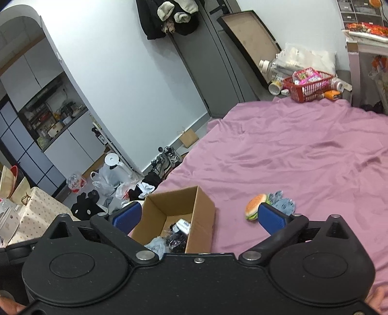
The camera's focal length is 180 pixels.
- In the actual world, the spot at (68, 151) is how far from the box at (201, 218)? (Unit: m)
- Estimated: 2.31 m.
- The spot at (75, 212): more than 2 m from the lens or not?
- No.
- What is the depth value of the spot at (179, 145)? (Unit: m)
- Approximately 1.57 m.
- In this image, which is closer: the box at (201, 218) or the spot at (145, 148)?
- The box at (201, 218), by the look of it.
